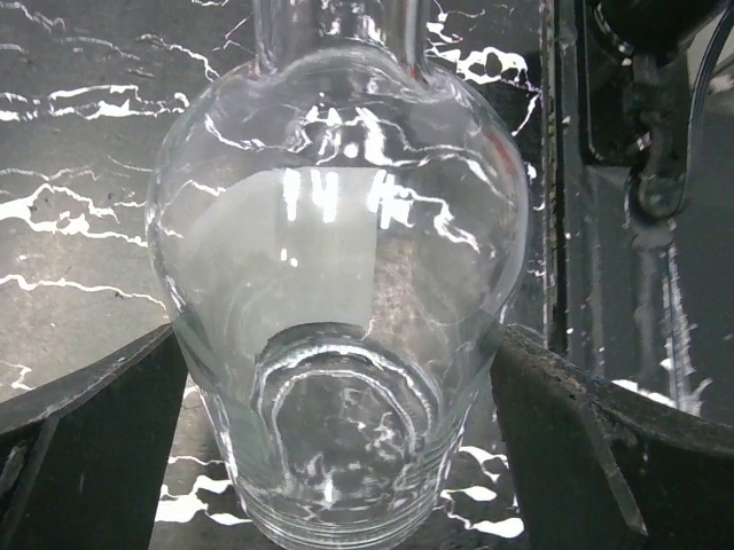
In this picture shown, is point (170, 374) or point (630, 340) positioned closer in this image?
point (170, 374)

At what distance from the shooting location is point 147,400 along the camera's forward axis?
11.5cm

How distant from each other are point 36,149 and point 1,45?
64 mm

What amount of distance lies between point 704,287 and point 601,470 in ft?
0.84

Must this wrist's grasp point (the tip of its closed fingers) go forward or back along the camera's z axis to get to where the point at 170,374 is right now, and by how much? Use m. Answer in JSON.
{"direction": "back", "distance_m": 0.019}

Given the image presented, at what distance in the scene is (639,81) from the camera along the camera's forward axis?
0.30 meters

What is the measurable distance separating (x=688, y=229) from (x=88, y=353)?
0.33 metres

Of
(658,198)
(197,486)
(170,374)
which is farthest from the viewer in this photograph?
(658,198)

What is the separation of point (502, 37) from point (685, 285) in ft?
0.60

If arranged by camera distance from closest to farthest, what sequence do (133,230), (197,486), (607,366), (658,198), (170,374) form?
(170,374) → (197,486) → (133,230) → (607,366) → (658,198)

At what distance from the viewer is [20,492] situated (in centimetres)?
7.0

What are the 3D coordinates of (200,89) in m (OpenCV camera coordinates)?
(-0.090, -0.100, 0.265)

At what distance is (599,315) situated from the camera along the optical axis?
27.6cm

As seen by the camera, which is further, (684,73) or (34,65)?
(684,73)

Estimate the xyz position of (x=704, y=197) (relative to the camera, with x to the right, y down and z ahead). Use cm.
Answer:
(20.3, -4.6, 30.5)

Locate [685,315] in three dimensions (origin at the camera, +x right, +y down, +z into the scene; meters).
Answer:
(0.178, 0.023, 0.283)

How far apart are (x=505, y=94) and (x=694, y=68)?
0.12m

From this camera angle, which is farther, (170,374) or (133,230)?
(133,230)

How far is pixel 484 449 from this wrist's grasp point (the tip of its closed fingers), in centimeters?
13.6

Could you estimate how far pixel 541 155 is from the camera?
11.53 inches

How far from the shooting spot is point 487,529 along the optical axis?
23.8 cm

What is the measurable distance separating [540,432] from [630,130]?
0.25 meters

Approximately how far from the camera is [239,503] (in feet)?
0.72

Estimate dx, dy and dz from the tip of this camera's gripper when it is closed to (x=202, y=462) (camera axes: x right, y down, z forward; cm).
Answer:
(-6.6, 6.7, 7.3)

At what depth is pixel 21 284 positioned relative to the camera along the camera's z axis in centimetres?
22.6

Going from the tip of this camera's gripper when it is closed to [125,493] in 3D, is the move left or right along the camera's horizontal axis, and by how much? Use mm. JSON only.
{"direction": "left", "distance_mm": 43}

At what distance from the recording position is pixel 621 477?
8.0 cm
